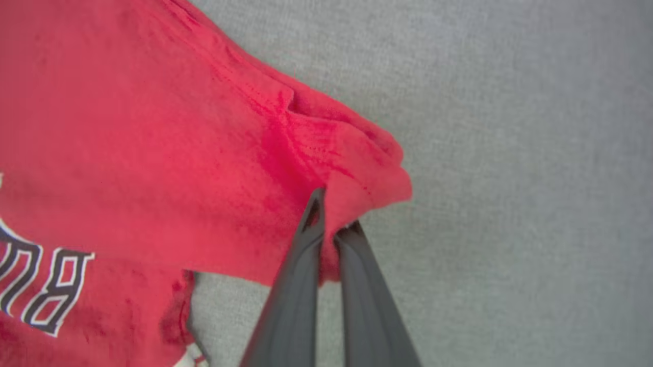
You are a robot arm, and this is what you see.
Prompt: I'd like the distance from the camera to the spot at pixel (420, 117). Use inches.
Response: about 6.3 in

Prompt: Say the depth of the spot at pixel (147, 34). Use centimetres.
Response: about 15.0 cm

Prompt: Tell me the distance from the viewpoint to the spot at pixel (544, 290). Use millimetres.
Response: about 170 mm

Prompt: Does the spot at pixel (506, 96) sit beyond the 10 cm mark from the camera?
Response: yes

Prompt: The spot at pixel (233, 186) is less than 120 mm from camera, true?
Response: no

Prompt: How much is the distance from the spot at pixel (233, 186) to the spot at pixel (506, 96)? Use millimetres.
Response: about 188 mm

